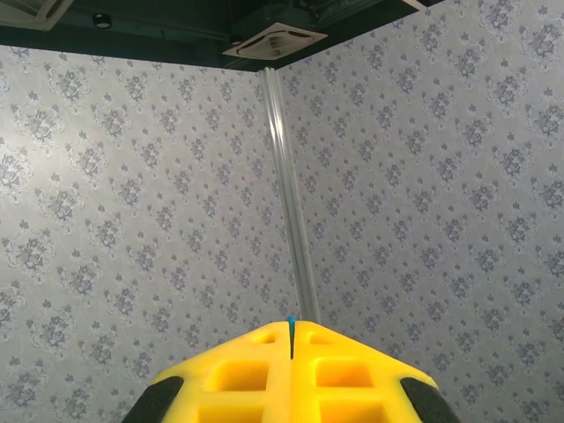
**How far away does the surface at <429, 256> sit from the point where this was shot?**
It's 77.3 cm away.

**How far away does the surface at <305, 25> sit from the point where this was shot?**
It's 380.2 cm away.

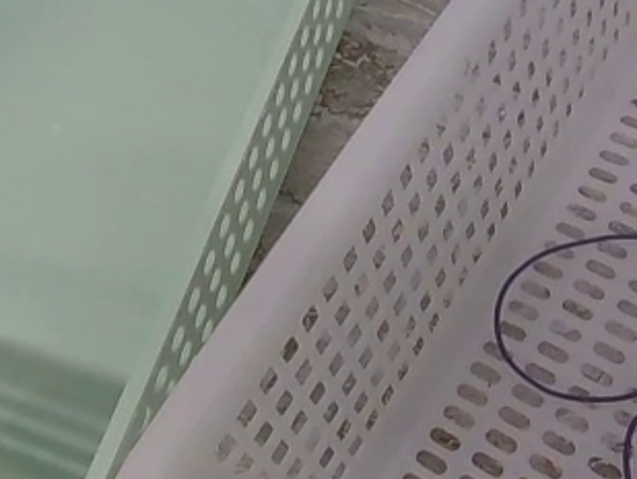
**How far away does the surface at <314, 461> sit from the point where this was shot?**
It's 25.6 cm away.

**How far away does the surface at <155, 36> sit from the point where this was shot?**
It's 39.4 cm away.

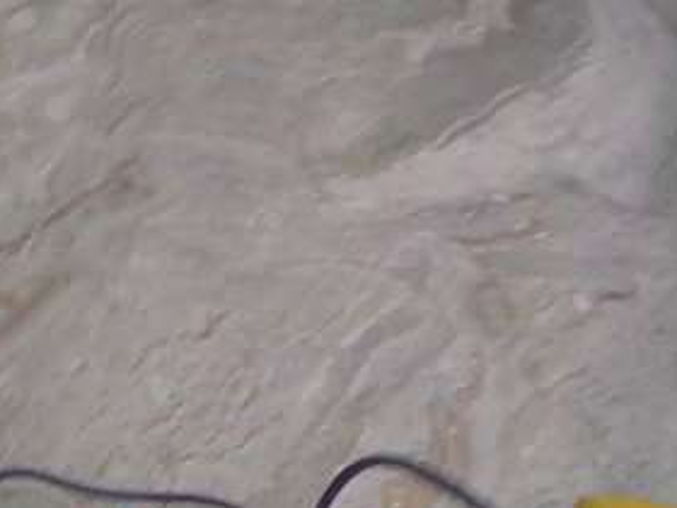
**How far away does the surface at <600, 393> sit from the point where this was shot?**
It's 28.7 cm away.

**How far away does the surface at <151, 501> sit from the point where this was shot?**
It's 21.9 cm away.

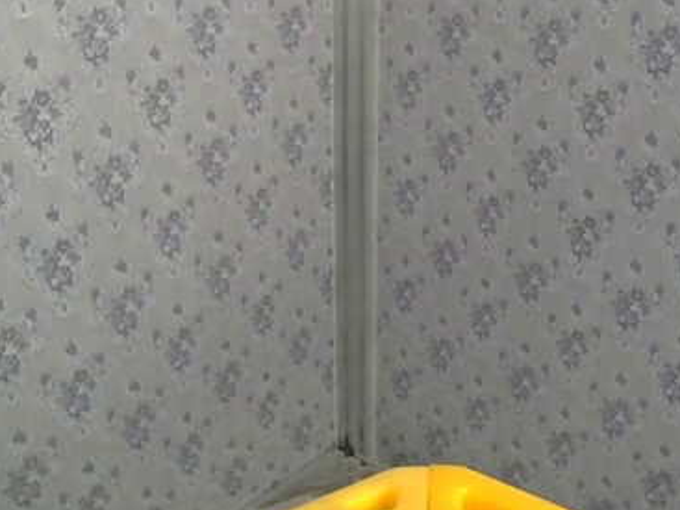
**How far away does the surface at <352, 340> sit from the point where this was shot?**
It's 98.2 cm away.

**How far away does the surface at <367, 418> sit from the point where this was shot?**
It's 102.1 cm away.

